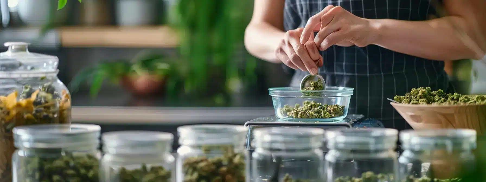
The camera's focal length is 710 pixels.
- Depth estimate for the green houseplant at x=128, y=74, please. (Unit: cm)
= 204.8
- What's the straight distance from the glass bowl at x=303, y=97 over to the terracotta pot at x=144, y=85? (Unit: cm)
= 88.5
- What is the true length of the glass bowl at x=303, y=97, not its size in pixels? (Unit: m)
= 0.136
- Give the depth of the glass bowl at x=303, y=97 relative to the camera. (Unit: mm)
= 1251
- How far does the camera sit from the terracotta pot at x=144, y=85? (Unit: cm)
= 204.3
